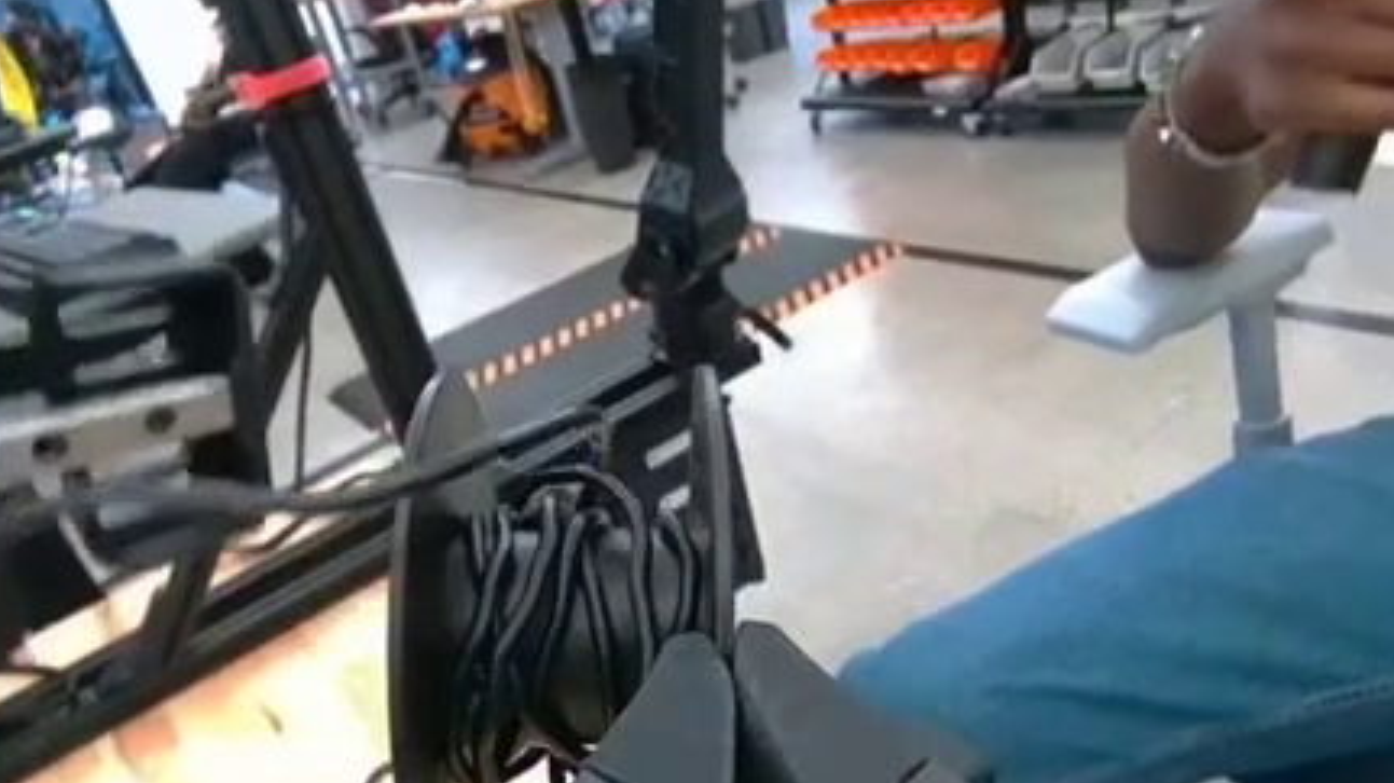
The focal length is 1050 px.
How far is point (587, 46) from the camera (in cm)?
458.2
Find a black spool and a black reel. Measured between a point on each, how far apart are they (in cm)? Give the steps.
Black spool: at (596, 681), depth: about 12.6 cm
Black reel: at (551, 577), depth: about 12.5 cm
Offset across the image: about 1.4 cm
Depth offset = 12.6 - 12.5 = 0.1 cm
Total distance = sqrt(offset across the image^2 + depth offset^2) = sqrt(1.4^2 + 0.1^2) = 1.4 cm
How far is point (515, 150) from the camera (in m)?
5.148
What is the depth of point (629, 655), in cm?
12.5
